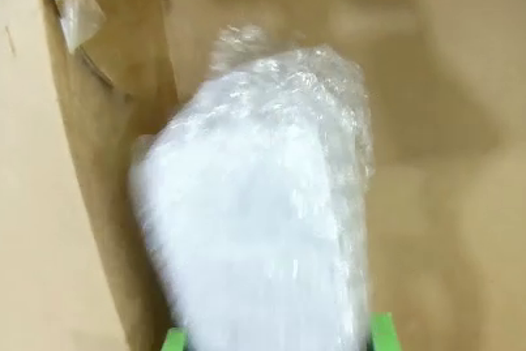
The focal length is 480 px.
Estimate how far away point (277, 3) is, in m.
0.18
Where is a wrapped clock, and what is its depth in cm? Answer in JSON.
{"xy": [260, 285], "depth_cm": 12.4}
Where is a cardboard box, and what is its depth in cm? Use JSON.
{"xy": [507, 128], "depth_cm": 18.3}
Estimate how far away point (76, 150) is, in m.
0.12
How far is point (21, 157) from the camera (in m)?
0.13
